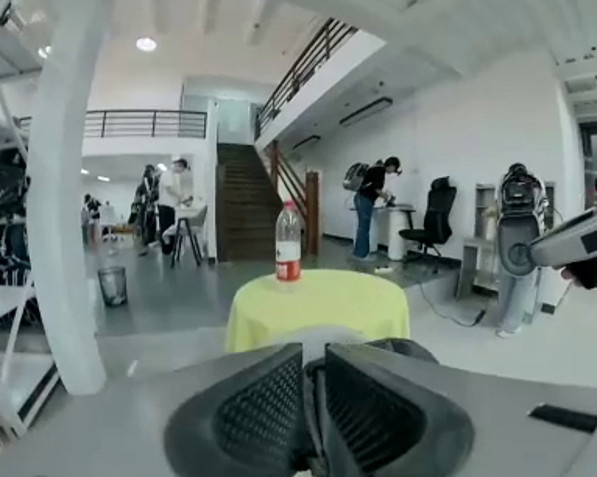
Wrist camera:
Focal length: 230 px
Is point (x=253, y=225) less than 3 m out from the lens? True or false? false
What's the depth of point (x=343, y=123) in this frame? Depth: 3.80 m.
So how far away from us is point (x=430, y=64) in this picture? About 2.22 m.
What's the distance from my viewpoint to point (x=111, y=125)? Estimated at 4.98 m.
Depth of point (x=367, y=240) from the viewer? Around 3.05 m.
Nearer to camera: point (x=332, y=8), or point (x=418, y=312)? Point (x=332, y=8) is nearer the lens.
